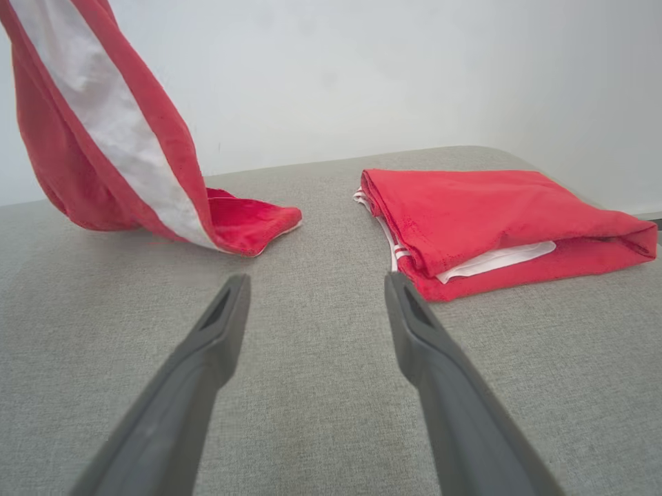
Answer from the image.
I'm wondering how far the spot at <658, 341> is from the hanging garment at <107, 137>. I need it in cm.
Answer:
approximately 37.9 centimetres
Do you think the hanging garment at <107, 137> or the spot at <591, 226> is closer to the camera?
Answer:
the hanging garment at <107, 137>
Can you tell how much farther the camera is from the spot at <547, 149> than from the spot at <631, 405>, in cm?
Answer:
approximately 54.9 centimetres
